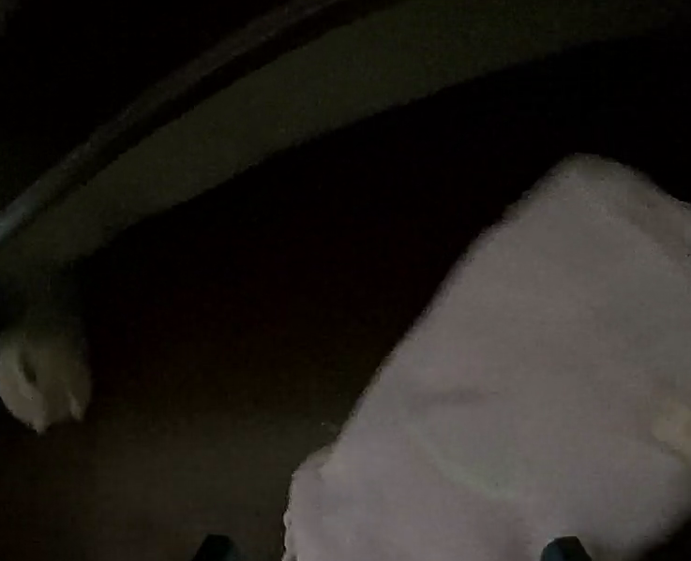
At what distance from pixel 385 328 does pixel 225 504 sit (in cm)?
8.2

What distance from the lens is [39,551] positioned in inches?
9.31

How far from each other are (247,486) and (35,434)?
0.500 ft

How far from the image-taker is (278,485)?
17.4 centimetres

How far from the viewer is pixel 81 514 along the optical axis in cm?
22.4

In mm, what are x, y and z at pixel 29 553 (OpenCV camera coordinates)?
(-169, 132, 242)

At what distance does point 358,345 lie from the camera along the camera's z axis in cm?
17.3

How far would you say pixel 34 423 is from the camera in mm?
243

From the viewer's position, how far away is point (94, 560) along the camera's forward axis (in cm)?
21.3

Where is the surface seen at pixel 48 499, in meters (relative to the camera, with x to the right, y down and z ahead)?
(-0.149, 0.100, 0.241)

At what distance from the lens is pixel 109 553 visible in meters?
0.21

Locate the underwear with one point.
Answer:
(551, 427)

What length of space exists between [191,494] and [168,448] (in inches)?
0.85

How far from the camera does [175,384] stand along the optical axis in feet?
0.69
